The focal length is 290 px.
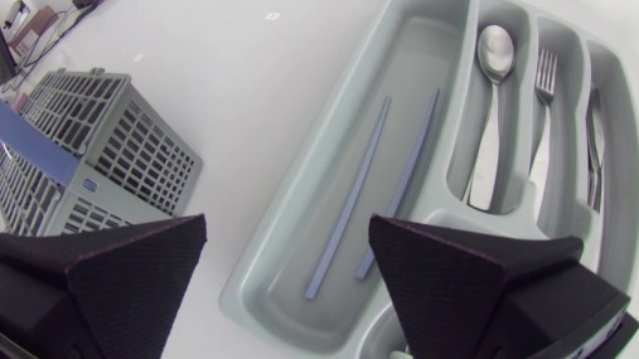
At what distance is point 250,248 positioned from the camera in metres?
0.17

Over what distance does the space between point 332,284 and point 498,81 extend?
233 millimetres

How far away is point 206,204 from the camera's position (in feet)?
0.77

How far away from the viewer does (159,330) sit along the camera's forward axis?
63 mm

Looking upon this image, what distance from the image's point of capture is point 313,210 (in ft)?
0.69

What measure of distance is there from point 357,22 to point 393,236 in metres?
0.29

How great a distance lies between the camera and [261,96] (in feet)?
0.90

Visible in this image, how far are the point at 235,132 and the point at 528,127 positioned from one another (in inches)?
10.32

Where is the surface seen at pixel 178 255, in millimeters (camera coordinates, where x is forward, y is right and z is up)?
(79, -43, -24)

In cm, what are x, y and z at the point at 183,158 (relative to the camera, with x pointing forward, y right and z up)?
(21.9, -11.3, 1.6)

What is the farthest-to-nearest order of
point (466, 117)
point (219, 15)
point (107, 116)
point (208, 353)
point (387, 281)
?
point (219, 15), point (466, 117), point (208, 353), point (107, 116), point (387, 281)

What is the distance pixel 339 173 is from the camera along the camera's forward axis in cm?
22.2

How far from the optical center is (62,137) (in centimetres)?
13.6

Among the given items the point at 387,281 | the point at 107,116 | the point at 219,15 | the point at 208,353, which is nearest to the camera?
the point at 387,281

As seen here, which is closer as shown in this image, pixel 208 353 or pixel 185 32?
pixel 208 353

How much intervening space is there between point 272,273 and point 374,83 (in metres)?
0.18

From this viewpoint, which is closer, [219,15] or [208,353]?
[208,353]

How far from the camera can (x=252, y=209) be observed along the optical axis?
0.741 ft

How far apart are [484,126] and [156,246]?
0.794 ft

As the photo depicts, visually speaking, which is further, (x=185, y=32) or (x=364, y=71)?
(x=185, y=32)

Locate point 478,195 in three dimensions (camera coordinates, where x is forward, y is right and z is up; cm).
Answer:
(19.1, 11.9, -1.5)

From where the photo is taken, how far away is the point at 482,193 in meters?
0.19

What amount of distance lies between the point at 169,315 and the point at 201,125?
0.24m
